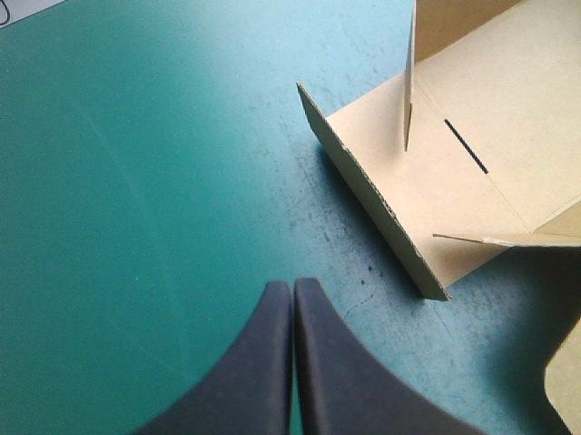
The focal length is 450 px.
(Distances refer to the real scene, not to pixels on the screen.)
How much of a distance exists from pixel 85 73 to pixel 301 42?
23.7 cm

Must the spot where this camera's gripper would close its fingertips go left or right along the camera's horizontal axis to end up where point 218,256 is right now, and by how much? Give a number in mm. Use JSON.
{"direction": "left", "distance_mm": 63}

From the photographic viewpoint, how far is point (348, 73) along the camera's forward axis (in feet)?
1.460

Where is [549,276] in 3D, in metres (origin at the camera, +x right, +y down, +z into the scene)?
(0.207, 0.065, 0.358)

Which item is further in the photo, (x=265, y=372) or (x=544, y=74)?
(x=544, y=74)

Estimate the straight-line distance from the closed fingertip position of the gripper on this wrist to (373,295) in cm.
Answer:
26.8

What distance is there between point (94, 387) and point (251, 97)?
299mm

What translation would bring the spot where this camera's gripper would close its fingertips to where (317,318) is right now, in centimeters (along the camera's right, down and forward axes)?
(0.5, -0.6, -2.7)

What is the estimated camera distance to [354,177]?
1.169ft

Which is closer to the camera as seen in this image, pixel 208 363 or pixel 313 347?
pixel 313 347

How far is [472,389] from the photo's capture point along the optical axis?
341mm

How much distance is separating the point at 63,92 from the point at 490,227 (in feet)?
1.466

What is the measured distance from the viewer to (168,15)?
1.650ft

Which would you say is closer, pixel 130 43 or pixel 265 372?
pixel 265 372

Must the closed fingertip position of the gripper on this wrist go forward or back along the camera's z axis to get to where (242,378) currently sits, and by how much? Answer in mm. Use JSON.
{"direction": "back", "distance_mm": 47}

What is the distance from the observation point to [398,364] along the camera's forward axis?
354 millimetres

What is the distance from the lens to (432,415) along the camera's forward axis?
2.41 inches

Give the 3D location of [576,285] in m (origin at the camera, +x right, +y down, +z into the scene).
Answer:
(0.226, 0.071, 0.353)

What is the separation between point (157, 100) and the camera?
1.537ft

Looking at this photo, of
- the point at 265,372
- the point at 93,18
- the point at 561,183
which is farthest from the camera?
the point at 93,18

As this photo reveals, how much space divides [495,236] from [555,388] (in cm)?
11.5

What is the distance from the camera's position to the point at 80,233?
0.432 m

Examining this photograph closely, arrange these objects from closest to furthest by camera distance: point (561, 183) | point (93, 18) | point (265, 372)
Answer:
point (265, 372), point (561, 183), point (93, 18)

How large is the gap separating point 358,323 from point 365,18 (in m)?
0.303

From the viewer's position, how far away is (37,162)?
1.526 feet

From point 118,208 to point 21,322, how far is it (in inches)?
5.17

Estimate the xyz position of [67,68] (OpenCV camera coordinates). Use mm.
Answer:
(-241, -140, 499)
